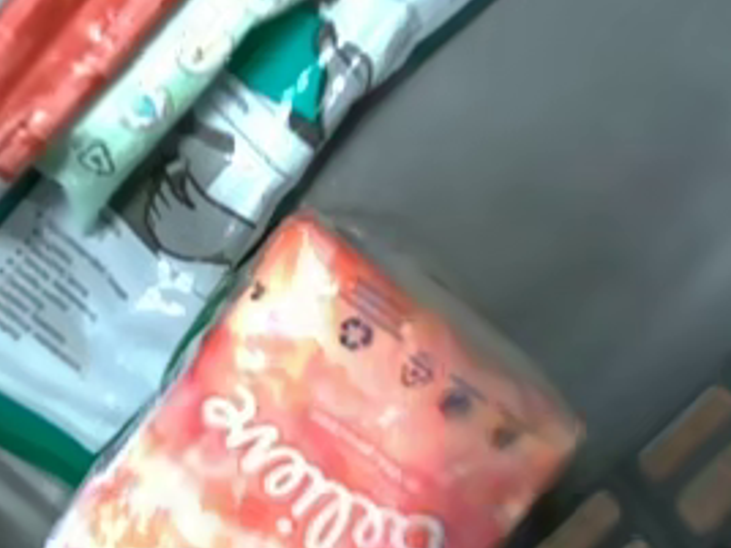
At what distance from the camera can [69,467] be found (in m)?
0.237

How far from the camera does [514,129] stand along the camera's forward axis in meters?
0.229

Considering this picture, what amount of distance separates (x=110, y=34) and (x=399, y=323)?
0.338ft

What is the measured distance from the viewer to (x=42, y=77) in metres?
0.185

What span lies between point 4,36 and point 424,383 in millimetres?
122

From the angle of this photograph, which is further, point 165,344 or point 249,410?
point 165,344

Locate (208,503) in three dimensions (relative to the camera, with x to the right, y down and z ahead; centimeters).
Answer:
(-2.4, 3.4, 13.0)

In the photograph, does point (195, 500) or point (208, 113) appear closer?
point (195, 500)

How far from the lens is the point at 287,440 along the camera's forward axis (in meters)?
0.127

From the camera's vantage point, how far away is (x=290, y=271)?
0.406 ft

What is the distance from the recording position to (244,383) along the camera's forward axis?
0.414 ft

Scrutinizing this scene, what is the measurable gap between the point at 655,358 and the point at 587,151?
0.055 meters

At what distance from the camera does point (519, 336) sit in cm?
23.7

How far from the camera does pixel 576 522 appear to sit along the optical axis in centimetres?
22.2

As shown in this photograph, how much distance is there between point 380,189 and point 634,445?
0.088 meters

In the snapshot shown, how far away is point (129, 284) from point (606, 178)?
12.3 centimetres

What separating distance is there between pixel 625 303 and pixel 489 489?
0.119 meters

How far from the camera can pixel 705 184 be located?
229 mm

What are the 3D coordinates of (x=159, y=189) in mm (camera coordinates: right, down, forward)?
(-53, -22, 221)

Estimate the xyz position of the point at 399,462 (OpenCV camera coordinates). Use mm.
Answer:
(4, 26, 126)
